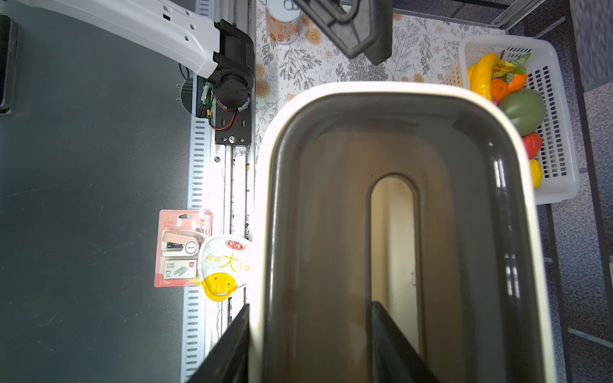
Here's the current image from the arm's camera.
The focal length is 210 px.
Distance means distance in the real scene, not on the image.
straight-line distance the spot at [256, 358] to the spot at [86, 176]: 526 mm.
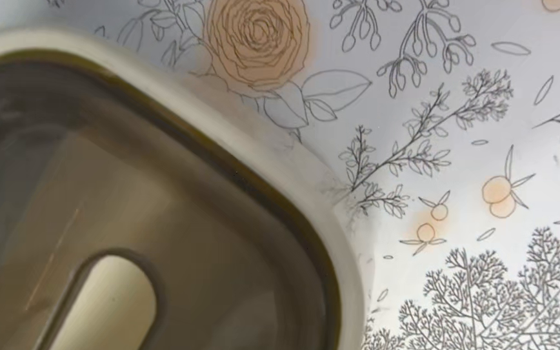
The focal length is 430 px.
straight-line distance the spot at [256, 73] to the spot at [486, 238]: 105 mm.
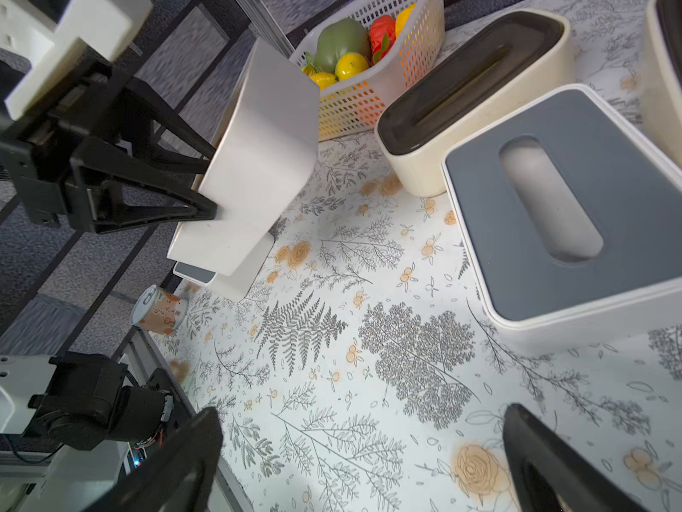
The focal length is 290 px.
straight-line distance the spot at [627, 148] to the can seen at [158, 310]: 659 mm.
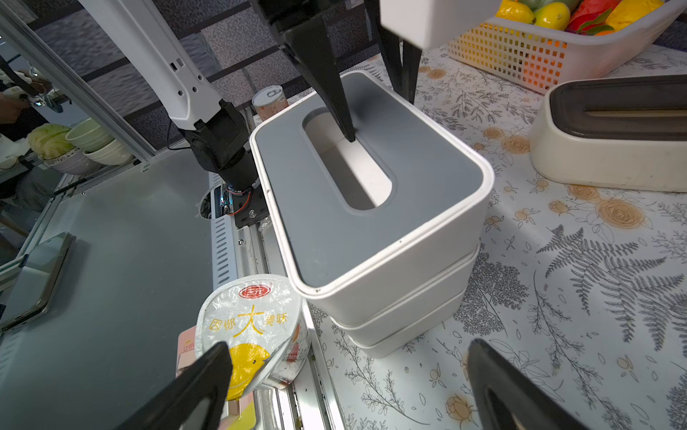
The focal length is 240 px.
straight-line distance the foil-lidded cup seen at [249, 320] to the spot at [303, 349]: 71 mm.
